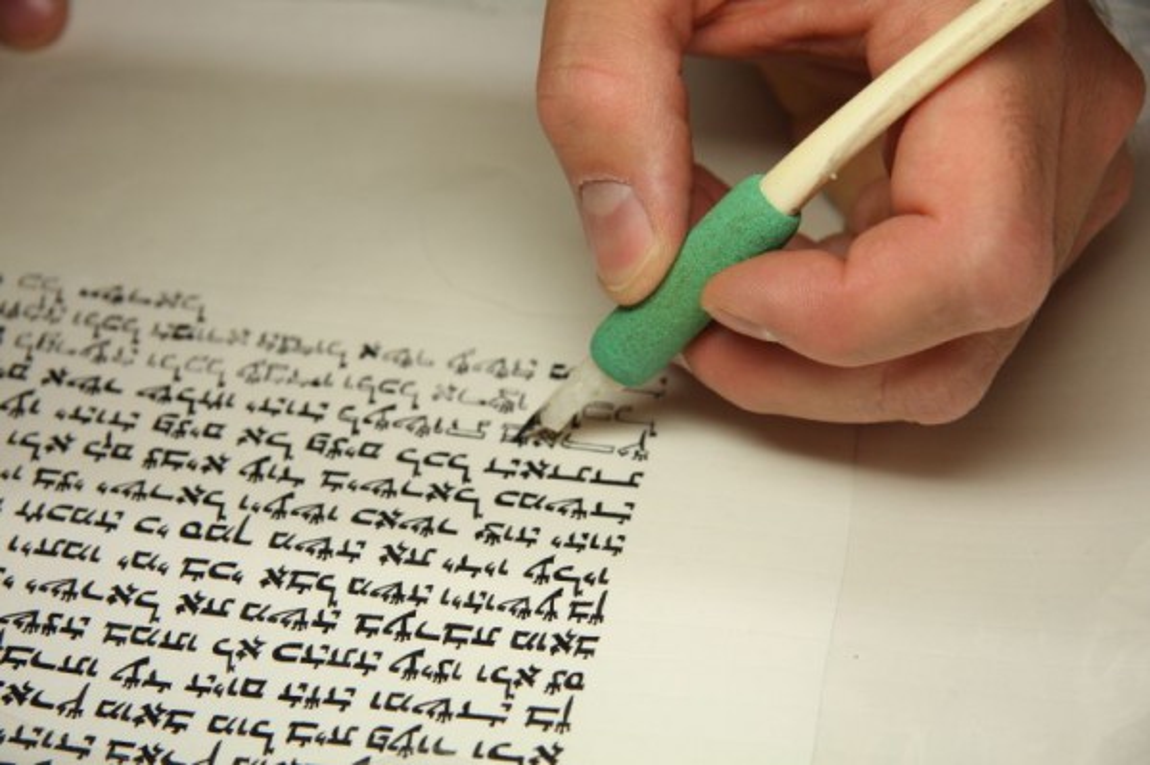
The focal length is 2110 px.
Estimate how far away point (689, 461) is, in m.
0.331
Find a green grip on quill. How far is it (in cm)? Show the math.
Location: (687, 282)
Edges: (608, 374), (767, 200)
Size in the image = sqrt((767 - 608)**2 + (374 - 200)**2) = 236 px
Physical size ~ 3.5 cm
Depth = focal length * physical size / size in the image = 2110 * 3.5 / 236 = 31.3 cm
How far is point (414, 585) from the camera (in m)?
0.314
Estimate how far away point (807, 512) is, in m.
0.322
